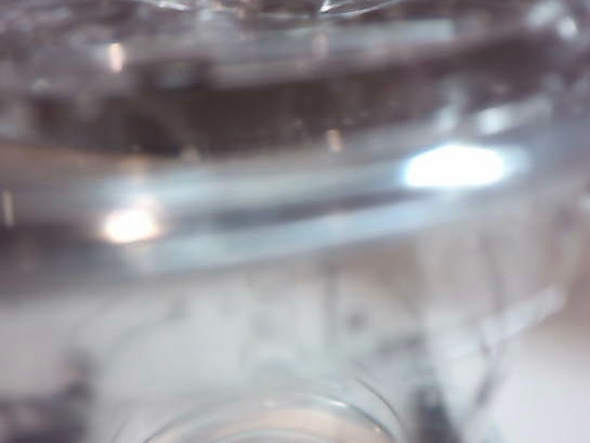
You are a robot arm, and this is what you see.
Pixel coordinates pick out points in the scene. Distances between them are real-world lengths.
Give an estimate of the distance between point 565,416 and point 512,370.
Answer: 0.023 m
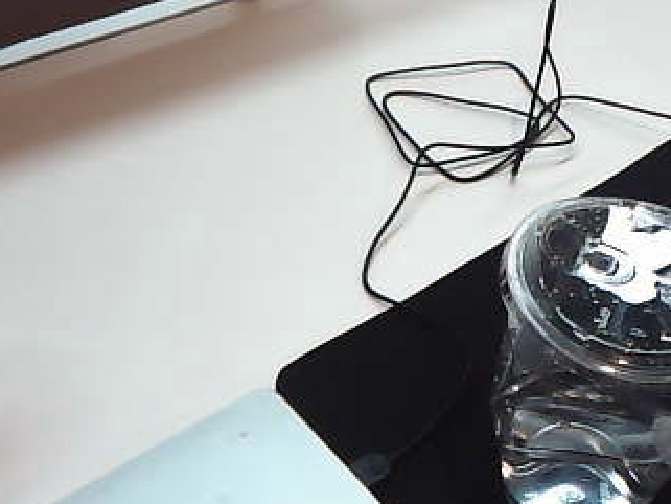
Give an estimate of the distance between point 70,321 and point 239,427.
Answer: 0.132 m
